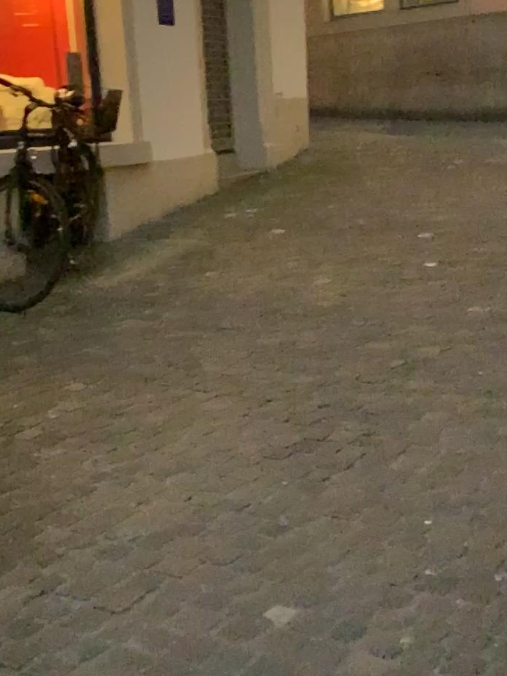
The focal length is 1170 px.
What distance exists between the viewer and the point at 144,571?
2962 mm

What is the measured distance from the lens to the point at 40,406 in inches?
167

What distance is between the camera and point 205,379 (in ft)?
14.6

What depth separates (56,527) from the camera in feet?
10.6

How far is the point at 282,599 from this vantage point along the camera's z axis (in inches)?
110

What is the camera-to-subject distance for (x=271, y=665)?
251 centimetres

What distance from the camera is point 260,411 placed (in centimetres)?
408
